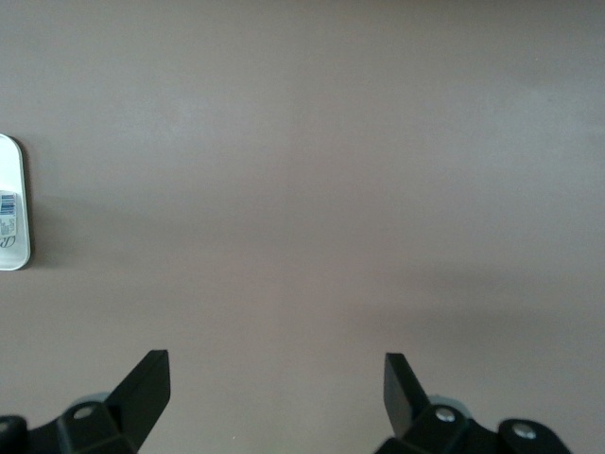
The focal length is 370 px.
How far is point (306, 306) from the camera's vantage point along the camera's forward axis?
1.984 ft

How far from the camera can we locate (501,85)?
54.2cm

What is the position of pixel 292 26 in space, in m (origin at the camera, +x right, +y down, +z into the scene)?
(-0.018, -0.299, 0.540)

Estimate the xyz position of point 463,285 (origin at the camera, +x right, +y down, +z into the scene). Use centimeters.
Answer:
(25.7, 9.2, 59.0)

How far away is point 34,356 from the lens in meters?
0.635

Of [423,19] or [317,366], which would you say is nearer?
[423,19]

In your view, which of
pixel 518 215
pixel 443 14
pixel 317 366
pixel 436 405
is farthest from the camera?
pixel 317 366

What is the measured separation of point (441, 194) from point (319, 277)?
23.4cm

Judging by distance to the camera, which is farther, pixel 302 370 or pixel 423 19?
pixel 302 370

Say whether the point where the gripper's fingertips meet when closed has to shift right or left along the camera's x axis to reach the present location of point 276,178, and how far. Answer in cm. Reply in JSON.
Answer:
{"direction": "left", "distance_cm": 3.4}

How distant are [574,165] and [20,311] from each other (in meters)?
0.937

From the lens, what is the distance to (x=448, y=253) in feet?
1.911

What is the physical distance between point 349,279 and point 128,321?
381 millimetres

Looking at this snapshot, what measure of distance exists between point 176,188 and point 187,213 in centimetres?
4.3

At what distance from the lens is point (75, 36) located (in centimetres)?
55.3

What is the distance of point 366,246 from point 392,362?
45.4 cm

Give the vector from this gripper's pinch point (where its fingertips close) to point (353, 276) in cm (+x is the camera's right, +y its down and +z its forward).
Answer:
(8.9, 1.8, 43.0)

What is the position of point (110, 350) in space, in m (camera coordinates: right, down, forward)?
(-0.337, 0.211, 0.629)

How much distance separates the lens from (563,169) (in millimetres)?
557

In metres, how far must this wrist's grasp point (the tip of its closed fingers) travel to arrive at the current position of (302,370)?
0.493

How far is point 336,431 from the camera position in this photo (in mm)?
638

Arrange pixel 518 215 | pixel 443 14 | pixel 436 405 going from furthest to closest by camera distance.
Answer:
pixel 518 215 > pixel 443 14 > pixel 436 405

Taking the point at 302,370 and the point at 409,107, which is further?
the point at 302,370

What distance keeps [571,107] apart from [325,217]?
1.323 feet

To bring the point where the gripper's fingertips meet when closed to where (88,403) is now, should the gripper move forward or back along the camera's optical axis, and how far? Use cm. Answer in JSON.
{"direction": "back", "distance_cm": 5.3}

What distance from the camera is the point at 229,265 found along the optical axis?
0.598 m

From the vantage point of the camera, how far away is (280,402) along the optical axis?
2.076 feet
